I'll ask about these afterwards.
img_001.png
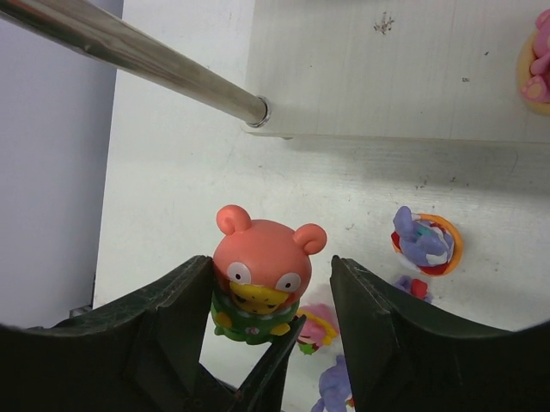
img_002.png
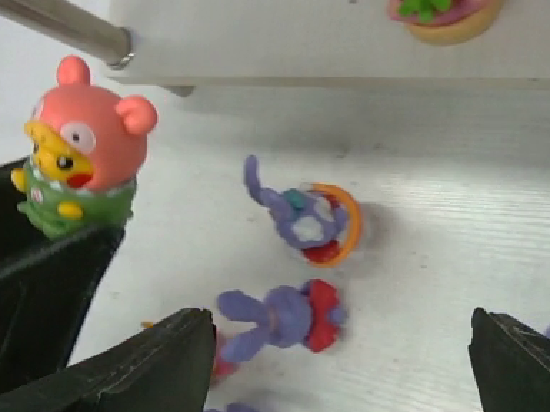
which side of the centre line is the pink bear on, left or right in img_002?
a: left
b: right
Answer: a
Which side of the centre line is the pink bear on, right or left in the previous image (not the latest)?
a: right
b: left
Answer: a
